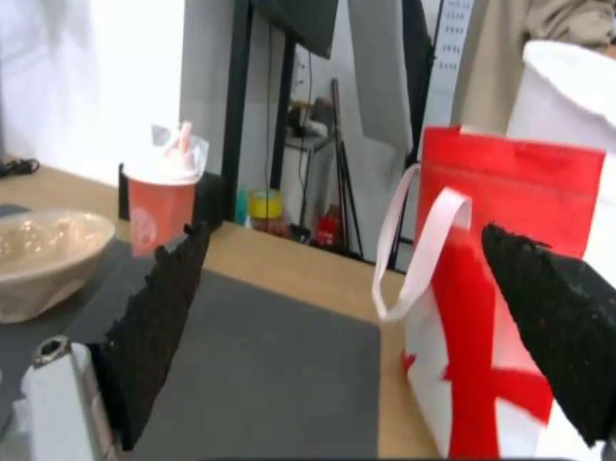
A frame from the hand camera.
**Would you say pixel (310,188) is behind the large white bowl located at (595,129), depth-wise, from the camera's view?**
yes

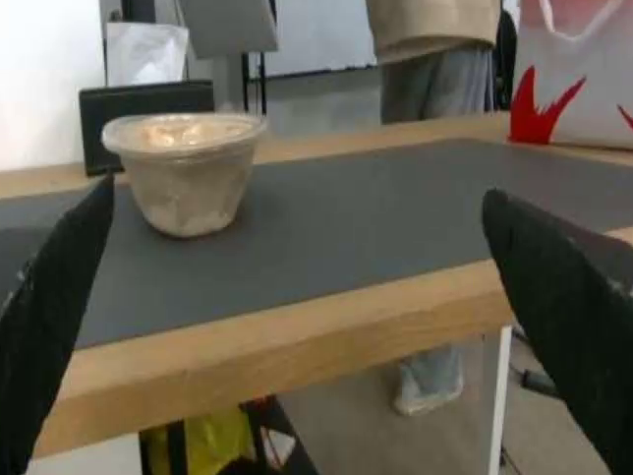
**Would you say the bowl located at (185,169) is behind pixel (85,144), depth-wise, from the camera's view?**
no

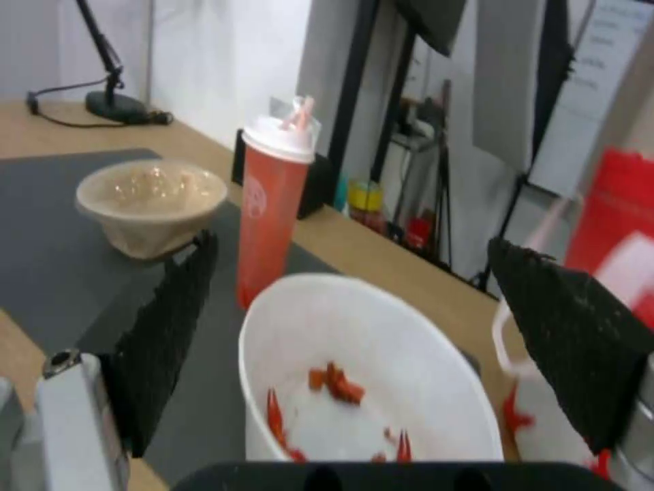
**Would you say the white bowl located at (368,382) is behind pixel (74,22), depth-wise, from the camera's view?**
no

